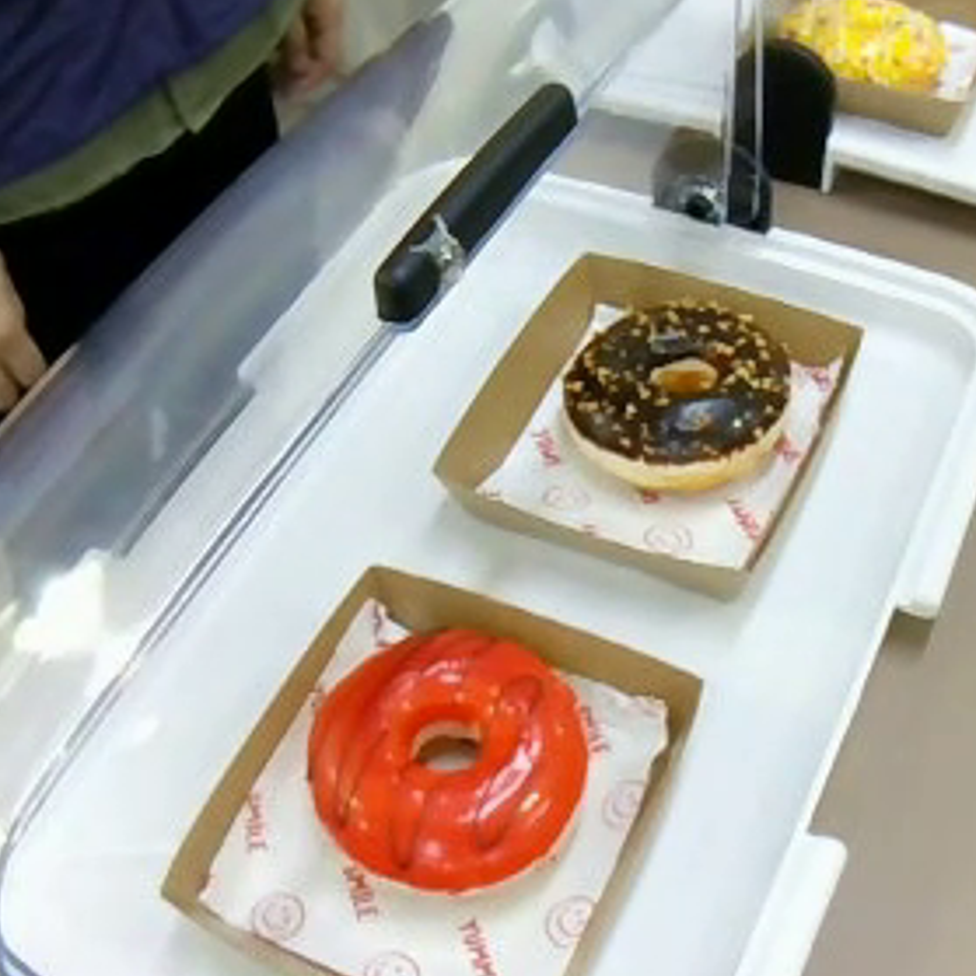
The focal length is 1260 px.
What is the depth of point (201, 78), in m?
0.616
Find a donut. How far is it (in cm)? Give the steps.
Position in the image: (421, 823)
Endpoints: (309, 762), (585, 762)
Size in pixels = 585 - 309 = 276 px
True size ~ 9.1 cm
Distance = focal length * true size / size in pixels = 1260 * 9.1 / 276 = 41.5 cm
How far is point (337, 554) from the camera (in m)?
0.491
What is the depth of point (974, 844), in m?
0.423
